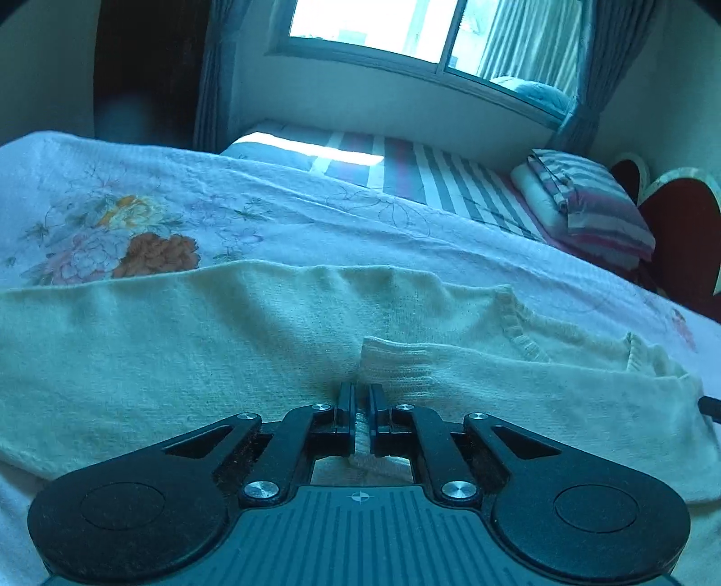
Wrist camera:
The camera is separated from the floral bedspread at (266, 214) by 23 centimeters.
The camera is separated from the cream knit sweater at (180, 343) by 14 centimeters.
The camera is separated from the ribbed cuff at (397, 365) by 14 centimeters.
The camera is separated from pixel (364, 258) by 21 centimeters.
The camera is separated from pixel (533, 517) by 5 centimeters.
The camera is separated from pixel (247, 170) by 28 centimeters.
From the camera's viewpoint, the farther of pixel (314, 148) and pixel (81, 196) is pixel (314, 148).
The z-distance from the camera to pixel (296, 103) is 150 centimeters.
